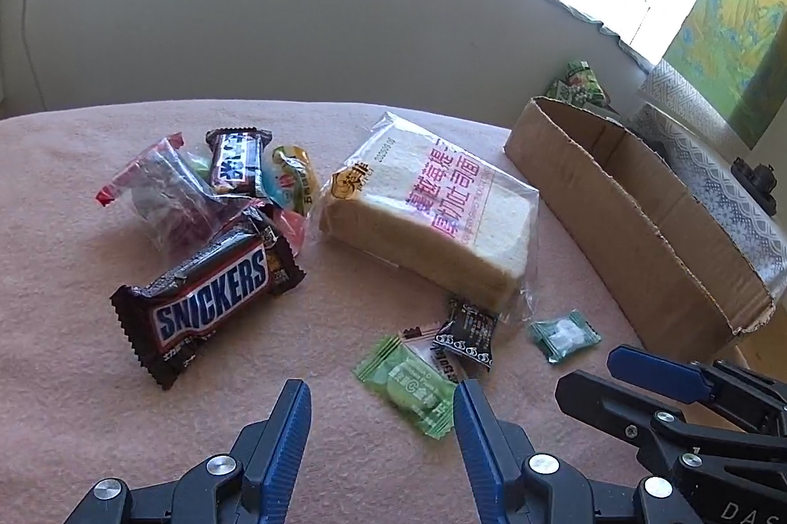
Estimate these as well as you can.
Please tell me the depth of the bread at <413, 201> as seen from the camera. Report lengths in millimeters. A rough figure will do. roughly 190 millimetres
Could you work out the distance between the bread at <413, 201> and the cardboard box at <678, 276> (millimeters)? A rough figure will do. roughly 165 millimetres
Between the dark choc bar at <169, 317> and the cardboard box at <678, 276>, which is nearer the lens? the dark choc bar
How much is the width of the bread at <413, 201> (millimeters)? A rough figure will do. roughly 103 millimetres
